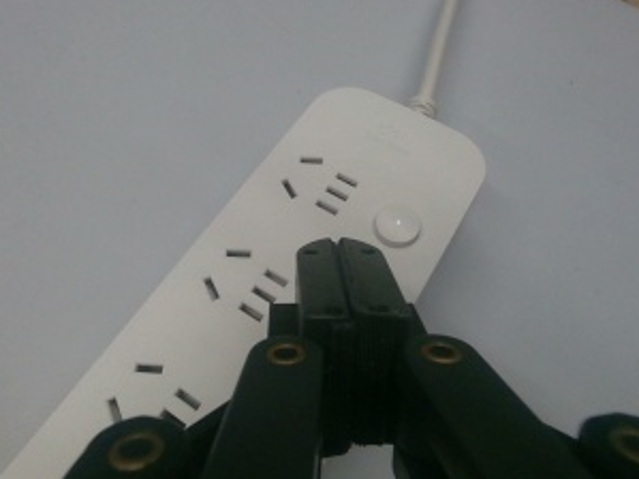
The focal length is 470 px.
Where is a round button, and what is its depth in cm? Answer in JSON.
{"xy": [398, 223], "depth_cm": 14.4}
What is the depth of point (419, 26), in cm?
23.0
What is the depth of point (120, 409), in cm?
12.2
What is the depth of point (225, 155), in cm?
19.8
